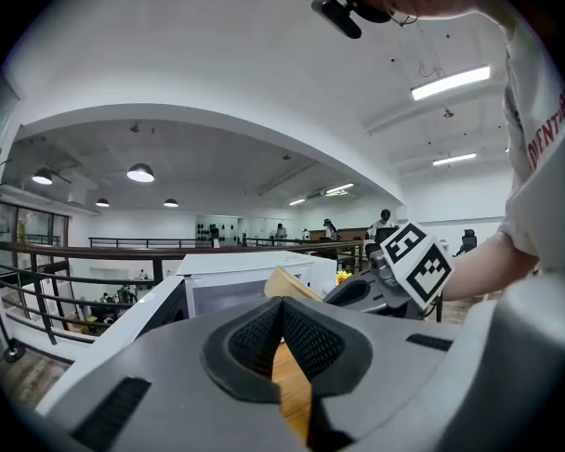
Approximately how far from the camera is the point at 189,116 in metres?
0.933

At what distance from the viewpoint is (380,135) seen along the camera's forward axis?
2594 mm

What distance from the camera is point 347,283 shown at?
21.3cm

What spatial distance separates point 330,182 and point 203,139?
4438 mm

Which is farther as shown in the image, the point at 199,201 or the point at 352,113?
the point at 199,201

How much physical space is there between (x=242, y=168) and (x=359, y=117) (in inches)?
139.40

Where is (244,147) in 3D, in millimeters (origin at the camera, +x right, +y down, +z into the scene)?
(-957, -2015, 3248)

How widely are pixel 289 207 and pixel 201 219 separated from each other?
388.8cm

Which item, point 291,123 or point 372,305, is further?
point 291,123

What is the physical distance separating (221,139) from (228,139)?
0.513 feet

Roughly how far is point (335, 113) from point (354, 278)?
2807 millimetres

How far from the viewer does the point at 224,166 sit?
4077 mm

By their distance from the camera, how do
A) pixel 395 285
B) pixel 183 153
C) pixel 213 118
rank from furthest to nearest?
1. pixel 183 153
2. pixel 213 118
3. pixel 395 285

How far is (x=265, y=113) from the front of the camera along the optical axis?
48.27 inches

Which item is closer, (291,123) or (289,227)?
(291,123)

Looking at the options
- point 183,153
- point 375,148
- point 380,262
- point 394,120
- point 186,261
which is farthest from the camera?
point 183,153

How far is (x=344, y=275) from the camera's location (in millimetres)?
586

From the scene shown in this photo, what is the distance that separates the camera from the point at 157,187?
13.841ft

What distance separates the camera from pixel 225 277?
278 mm

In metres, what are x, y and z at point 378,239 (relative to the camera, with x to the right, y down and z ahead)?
(1.057, 0.151, 1.363)

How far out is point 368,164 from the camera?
2379mm

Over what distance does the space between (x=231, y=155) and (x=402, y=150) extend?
4833 mm

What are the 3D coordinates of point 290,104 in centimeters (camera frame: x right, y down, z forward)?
(9.6, -152.5, 143.6)
